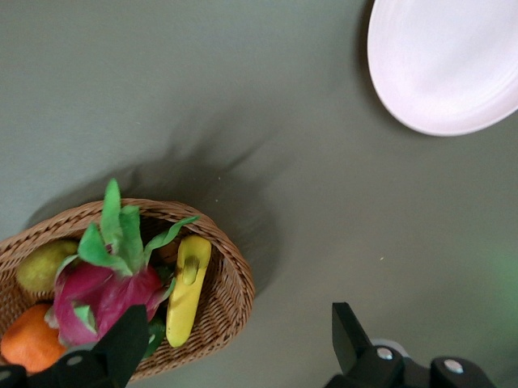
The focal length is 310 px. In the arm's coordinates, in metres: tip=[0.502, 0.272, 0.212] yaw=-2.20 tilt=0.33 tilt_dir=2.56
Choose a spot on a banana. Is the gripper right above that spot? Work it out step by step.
Banana: pixel (195, 248)
Spot straight below the gripper: (245, 166)
Offset right in the picture ≈ -0.050 m
Offset up in the picture ≈ -0.056 m
Picture right, in the arm's axes = (cos(yaw), sin(yaw)) = (cos(-2.20), sin(-2.20)) = (-0.589, -0.808)
Picture up, in the arm's axes = (-sin(yaw), cos(yaw)) = (0.808, -0.589)
Move = offset right * picture right + offset up * picture up = -0.050 * (-0.589, -0.808) + (-0.056) * (0.808, -0.589) = (-0.016, 0.073) m
Target = tip + move = (0.502, 0.272) + (-0.016, 0.073) = (0.486, 0.345) m
Distance to move = sqrt((-0.016)^2 + 0.073^2) = 0.075 m
Lined up (within 0.02 m)? 0.075 >= 0.02, so no
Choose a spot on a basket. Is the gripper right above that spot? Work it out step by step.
Basket: pixel (227, 291)
Spot straight below the gripper: (245, 166)
Offset right in the picture ≈ -0.027 m
Offset up in the picture ≈ -0.157 m
Picture right, in the arm's axes = (cos(yaw), sin(yaw)) = (cos(-2.20), sin(-2.20)) = (-0.589, -0.808)
Picture up, in the arm's axes = (-sin(yaw), cos(yaw)) = (0.808, -0.589)
Move = offset right * picture right + offset up * picture up = -0.027 * (-0.589, -0.808) + (-0.157) * (0.808, -0.589) = (-0.111, 0.114) m
Target = tip + move = (0.502, 0.272) + (-0.111, 0.114) = (0.391, 0.386) m
Distance to move = sqrt((-0.111)^2 + 0.114^2) = 0.159 m
Lined up (within 0.02 m)? 0.159 >= 0.02, so no
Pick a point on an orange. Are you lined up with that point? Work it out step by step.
Orange: pixel (31, 345)
Spot straight below the gripper: (245, 166)
Offset right in the picture ≈ -0.234 m
Offset up in the picture ≈ -0.163 m
Picture right, in the arm's axes = (cos(yaw), sin(yaw)) = (cos(-2.20), sin(-2.20)) = (-0.589, -0.808)
Picture up, in the arm's axes = (-sin(yaw), cos(yaw)) = (0.808, -0.589)
Move = offset right * picture right + offset up * picture up = -0.234 * (-0.589, -0.808) + (-0.163) * (0.808, -0.589) = (0.006, 0.285) m
Target = tip + move = (0.502, 0.272) + (0.006, 0.285) = (0.508, 0.557) m
Distance to move = sqrt(0.006^2 + 0.285^2) = 0.285 m
Lined up (within 0.02 m)? 0.285 >= 0.02, so no
